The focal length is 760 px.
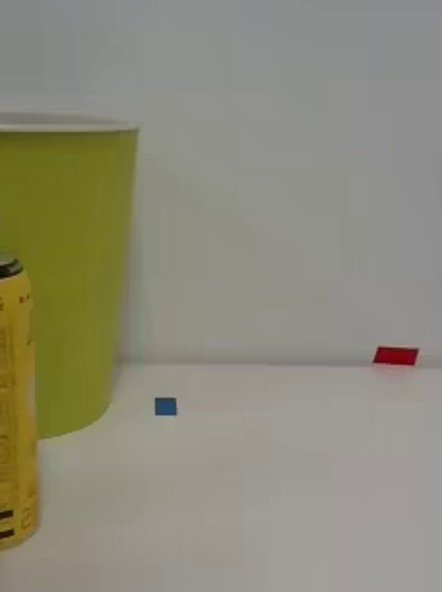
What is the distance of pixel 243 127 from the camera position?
27.19 inches

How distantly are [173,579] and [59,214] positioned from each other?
0.251 metres

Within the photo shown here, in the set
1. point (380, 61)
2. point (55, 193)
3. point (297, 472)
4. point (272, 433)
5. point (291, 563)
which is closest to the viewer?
point (291, 563)

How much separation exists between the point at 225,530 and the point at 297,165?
361mm

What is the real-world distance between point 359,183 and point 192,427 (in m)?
0.278

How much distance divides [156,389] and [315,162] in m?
0.248

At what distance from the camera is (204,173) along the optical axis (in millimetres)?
698

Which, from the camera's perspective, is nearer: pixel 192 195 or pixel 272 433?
pixel 272 433

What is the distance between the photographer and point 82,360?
1.886 feet

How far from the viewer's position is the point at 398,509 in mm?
509

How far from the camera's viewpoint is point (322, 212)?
2.378ft

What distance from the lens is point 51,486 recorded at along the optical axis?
50.3cm

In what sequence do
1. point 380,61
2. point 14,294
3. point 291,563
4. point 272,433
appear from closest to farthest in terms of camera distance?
1. point 14,294
2. point 291,563
3. point 272,433
4. point 380,61

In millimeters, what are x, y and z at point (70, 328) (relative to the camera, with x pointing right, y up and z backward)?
(-111, -25, -556)

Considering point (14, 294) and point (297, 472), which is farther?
point (297, 472)

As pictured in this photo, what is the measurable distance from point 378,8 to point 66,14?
0.257 m

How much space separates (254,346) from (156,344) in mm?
98

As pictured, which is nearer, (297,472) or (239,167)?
(297,472)

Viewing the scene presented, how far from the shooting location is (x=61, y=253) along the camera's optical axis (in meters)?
0.529

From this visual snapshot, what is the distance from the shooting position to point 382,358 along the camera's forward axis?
78.0cm

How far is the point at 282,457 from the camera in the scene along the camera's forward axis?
1.876 ft

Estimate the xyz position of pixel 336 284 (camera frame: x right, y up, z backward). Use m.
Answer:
(0.110, 0.009, -0.749)

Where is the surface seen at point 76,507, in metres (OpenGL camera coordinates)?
(-0.094, -0.137, -0.478)
